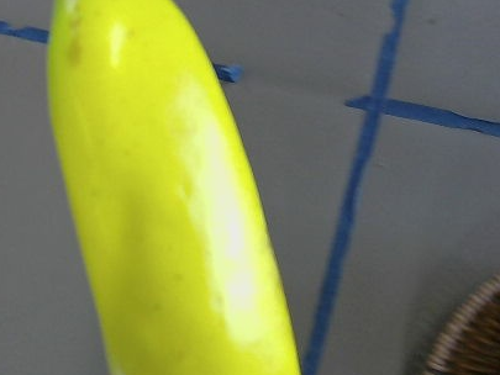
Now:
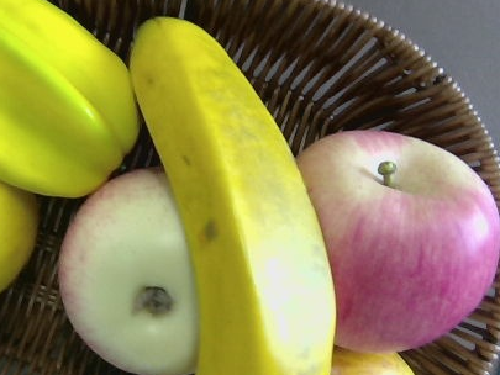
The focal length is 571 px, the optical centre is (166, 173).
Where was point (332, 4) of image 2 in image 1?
out of view
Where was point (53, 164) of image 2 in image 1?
out of view
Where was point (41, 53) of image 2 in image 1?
out of view
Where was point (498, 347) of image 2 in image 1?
out of view
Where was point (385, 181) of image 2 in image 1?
out of view
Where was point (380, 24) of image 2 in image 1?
out of view
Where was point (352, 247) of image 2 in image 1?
out of view
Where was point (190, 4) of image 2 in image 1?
out of view
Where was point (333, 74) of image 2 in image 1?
out of view
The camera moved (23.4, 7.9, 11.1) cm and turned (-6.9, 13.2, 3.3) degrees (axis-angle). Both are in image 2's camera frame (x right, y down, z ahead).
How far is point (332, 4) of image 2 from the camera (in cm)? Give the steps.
Same point in image 1: out of view, so can't triangulate
Estimated depth ≈ 22.2 cm
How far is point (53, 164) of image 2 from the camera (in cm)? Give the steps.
Same point in image 1: out of view, so can't triangulate
Estimated depth ≈ 21.1 cm
